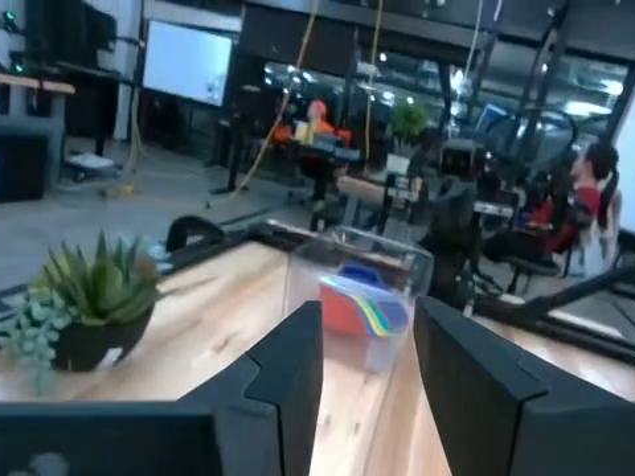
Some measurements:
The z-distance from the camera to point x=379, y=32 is 3.18 meters.
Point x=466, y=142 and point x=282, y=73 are 3.15 meters apart.
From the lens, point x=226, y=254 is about 0.72 meters away.
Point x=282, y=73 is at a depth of 3.46 meters.
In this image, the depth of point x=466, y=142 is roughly 0.58 meters.
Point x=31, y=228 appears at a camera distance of 2.77 meters.
